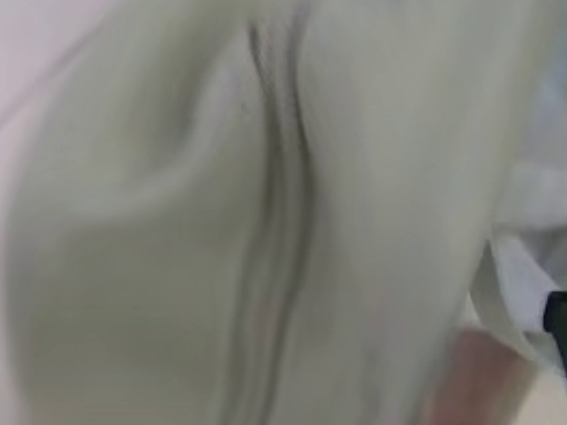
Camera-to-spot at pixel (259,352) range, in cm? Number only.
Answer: 12
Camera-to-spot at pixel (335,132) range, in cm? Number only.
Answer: 10
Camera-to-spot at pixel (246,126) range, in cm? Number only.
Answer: 10
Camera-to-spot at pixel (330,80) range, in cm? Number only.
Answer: 10
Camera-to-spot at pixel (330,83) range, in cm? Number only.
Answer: 10
